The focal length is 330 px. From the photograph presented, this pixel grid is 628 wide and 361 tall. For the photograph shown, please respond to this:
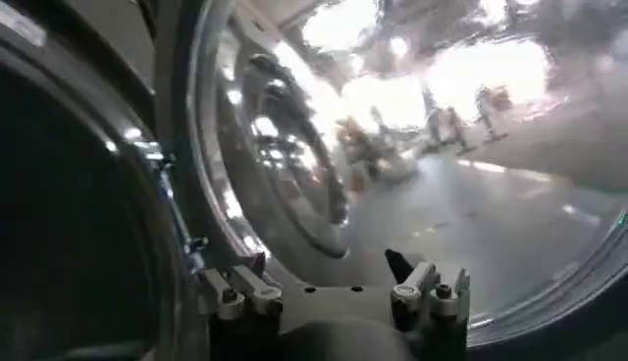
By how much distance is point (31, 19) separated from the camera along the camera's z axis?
1.056 feet

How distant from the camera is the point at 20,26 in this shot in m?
0.314

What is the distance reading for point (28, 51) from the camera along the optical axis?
325 millimetres
